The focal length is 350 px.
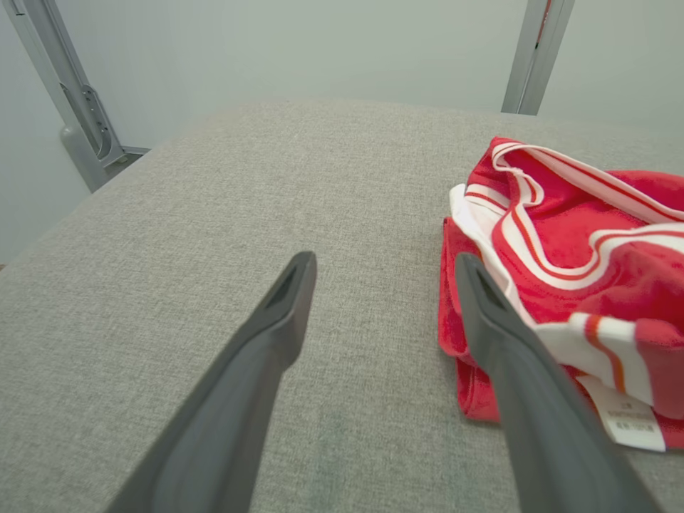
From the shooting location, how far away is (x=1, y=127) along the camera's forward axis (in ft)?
1.810

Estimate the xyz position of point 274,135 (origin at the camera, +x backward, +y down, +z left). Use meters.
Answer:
(-0.344, -0.119, 0.065)

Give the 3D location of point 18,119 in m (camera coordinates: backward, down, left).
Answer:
(-0.574, -0.221, 0.520)

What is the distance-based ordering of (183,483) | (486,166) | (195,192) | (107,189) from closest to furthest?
(183,483) → (486,166) → (195,192) → (107,189)

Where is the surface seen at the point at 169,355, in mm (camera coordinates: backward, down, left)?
(-178, 48, 84)

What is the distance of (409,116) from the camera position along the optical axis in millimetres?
370

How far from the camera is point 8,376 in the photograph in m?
0.179

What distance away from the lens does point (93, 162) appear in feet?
2.333

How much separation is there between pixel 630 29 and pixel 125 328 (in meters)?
0.808

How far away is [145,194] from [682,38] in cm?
83.1

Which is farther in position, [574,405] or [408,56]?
[408,56]

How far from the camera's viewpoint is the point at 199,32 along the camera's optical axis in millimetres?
724

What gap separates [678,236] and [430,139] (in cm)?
23.3

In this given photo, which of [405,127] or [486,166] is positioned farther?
[405,127]

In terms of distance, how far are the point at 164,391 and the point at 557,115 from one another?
781 millimetres

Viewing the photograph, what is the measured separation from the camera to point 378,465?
0.461 ft

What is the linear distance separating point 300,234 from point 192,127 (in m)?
0.253

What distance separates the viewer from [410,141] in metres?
0.317

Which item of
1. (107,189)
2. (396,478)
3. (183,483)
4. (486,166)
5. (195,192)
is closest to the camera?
(183,483)

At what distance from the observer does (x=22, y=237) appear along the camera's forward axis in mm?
609

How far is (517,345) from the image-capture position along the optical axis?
6.9cm

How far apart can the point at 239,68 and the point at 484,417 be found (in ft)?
2.714

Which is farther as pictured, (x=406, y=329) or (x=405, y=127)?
(x=405, y=127)
